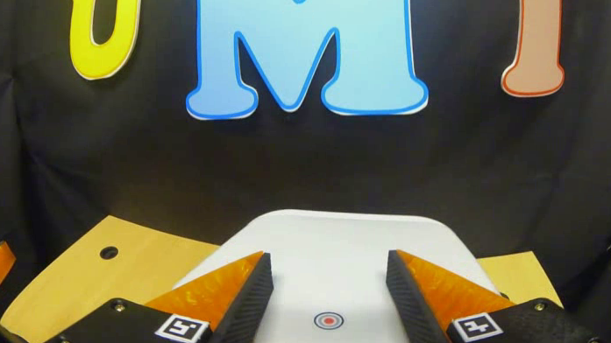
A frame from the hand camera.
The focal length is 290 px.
closest to cam between point (510,247) and point (298,52)?
A. point (298,52)
B. point (510,247)
A. point (298,52)

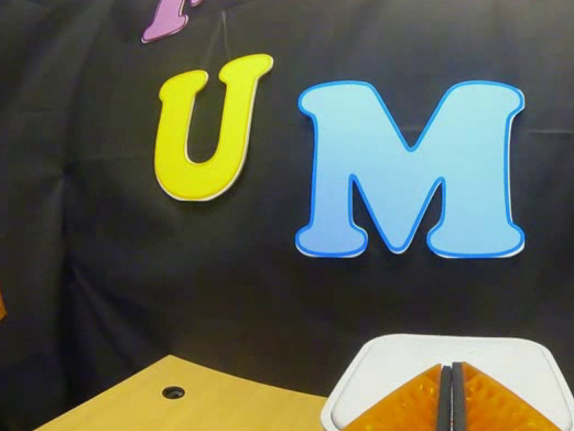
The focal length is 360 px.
closest to cam between point (279,30) and point (474,15)?
A. point (474,15)
B. point (279,30)
A. point (474,15)

